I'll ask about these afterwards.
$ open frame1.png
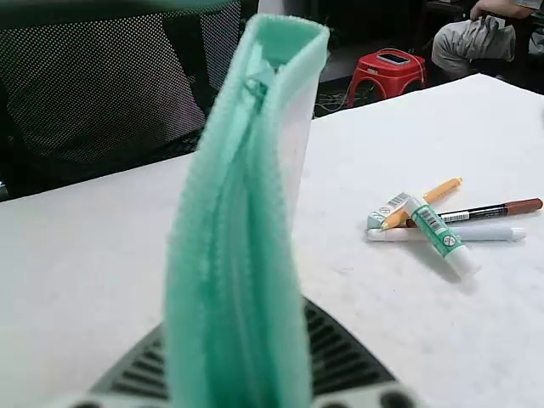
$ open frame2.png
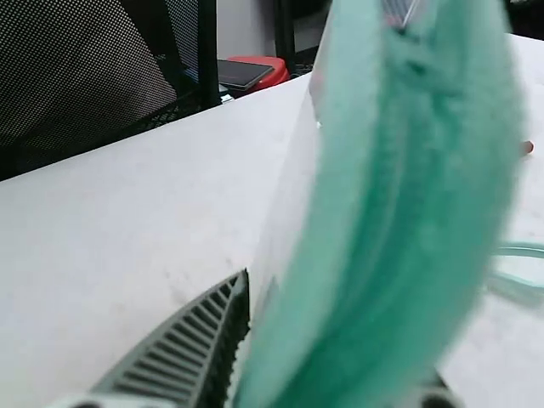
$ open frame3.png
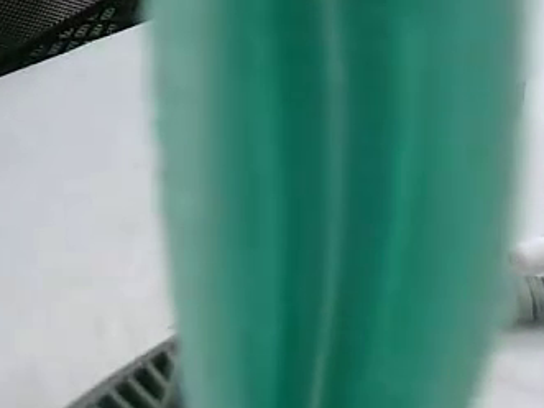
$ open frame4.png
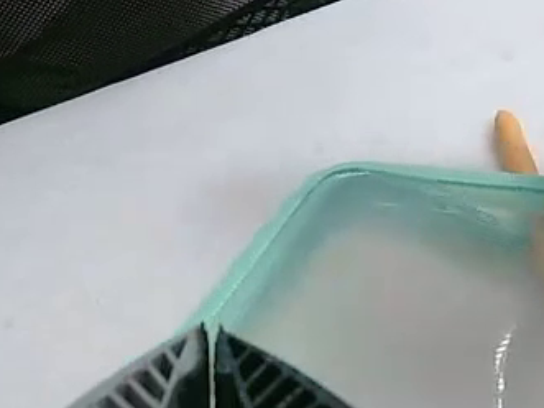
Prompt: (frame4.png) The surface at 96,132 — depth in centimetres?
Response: 42.6cm

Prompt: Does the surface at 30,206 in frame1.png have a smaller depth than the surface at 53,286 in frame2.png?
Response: no

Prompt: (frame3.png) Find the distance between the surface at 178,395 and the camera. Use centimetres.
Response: 11.1cm

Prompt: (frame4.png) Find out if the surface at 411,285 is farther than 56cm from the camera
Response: no

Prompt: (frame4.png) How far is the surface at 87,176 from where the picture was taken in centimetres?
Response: 39.4cm

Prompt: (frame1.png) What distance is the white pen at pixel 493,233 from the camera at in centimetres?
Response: 36.1cm

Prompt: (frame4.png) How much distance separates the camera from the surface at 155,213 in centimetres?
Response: 35.4cm

